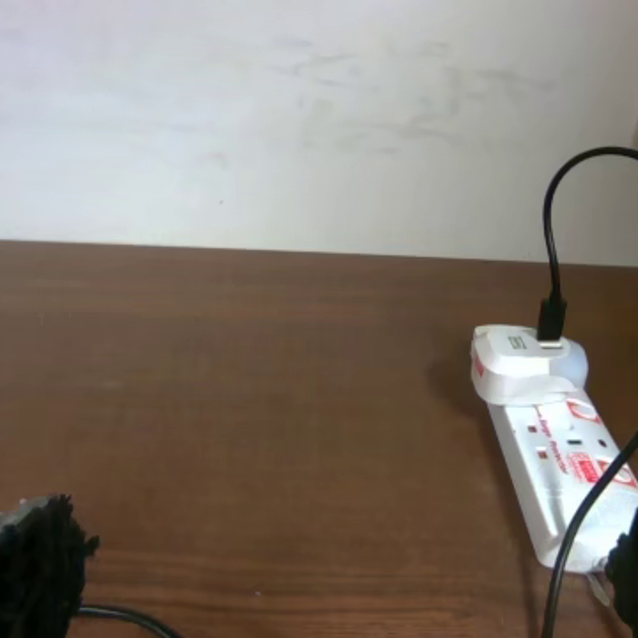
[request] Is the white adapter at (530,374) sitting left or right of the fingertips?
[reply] Right
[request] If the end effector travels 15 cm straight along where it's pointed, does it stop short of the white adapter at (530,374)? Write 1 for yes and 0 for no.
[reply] 1
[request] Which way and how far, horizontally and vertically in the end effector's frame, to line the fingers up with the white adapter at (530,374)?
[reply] Right 10.6 cm / down 10.7 cm
